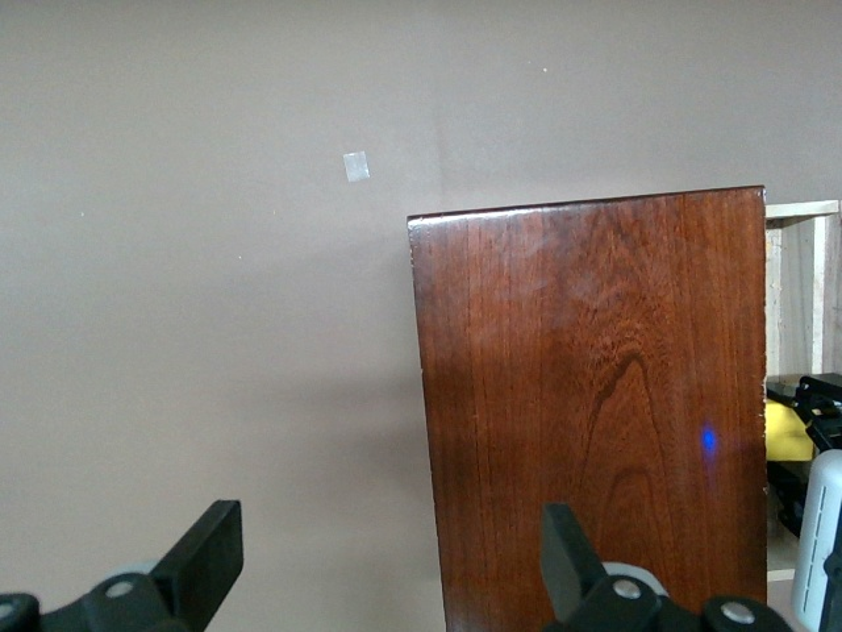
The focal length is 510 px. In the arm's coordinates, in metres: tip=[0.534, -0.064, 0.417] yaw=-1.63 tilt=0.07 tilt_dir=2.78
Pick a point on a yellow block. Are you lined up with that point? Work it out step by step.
Yellow block: pixel (787, 441)
Where the gripper would land: (417, 362)
Gap right in the image ≈ 0.302 m
Gap up in the image ≈ -0.079 m
Image right, in the arm's axes = (cos(yaw), sin(yaw)) = (cos(-1.63), sin(-1.63)) = (-0.059, -0.998)
Image up, in the arm's axes = (-sin(yaw), cos(yaw)) = (0.998, -0.059)
Move = gap right × image right + gap up × image up = 0.302 × (-0.059, -0.998) + (-0.079) × (0.998, -0.059) = (-0.097, -0.297) m
New position = tip + move = (0.534, -0.064) + (-0.097, -0.297) = (0.437, -0.361) m
Distance to move = √((-0.097)² + (-0.297)²) = 0.312 m
Lined up (within 0.02 m)? 0.312 ≥ 0.02, so no
